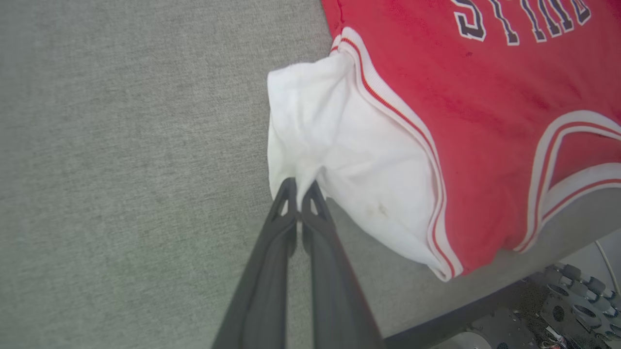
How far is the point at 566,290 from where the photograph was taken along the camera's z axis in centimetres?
36.0

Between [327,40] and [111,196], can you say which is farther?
[327,40]

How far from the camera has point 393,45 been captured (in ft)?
0.515

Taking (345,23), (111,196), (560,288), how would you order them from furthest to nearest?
(560,288) → (345,23) → (111,196)

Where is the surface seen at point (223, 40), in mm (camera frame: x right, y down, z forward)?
(-53, -78, 145)

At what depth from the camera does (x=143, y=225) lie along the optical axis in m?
0.125

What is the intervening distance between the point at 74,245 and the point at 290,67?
15.2cm

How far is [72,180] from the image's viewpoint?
4.81 inches

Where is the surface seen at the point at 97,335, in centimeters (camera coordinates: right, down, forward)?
(-11.2, 8.9, 11.7)

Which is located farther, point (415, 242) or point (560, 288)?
point (560, 288)

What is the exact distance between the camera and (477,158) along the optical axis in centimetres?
15.5

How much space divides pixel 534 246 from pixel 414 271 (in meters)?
0.103

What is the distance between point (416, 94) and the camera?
15.5 centimetres

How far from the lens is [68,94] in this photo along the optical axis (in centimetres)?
12.8

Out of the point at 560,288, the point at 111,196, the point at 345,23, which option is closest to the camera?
the point at 111,196

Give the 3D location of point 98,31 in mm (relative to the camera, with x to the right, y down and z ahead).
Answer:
(-127, -82, 136)

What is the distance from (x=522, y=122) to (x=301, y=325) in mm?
201

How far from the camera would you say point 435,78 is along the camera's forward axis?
15.8 centimetres

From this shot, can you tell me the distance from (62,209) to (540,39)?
13.66 inches

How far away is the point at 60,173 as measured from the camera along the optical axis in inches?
4.79

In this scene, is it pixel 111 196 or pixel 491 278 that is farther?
pixel 491 278

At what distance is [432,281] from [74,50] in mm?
265

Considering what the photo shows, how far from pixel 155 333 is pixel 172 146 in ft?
0.333
